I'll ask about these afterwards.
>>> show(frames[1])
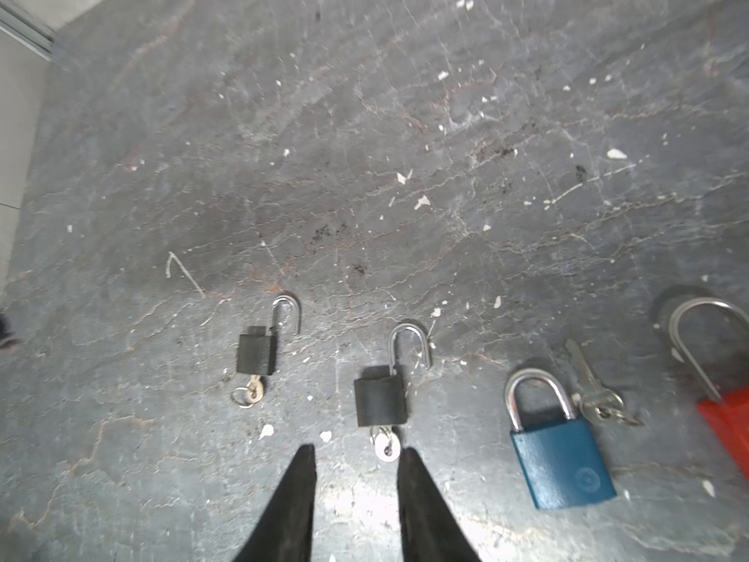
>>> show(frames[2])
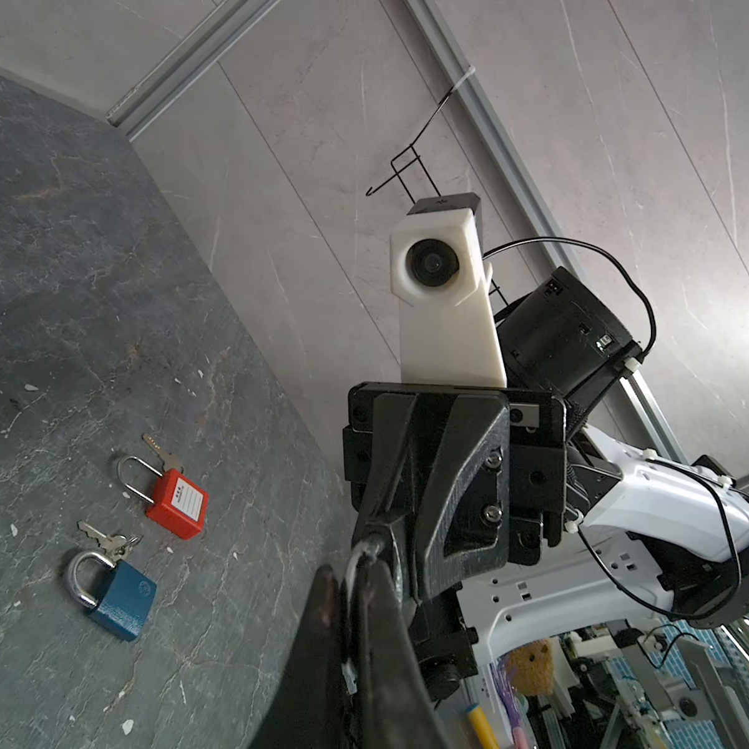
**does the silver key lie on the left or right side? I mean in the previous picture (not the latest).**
right

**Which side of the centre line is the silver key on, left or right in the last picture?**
left

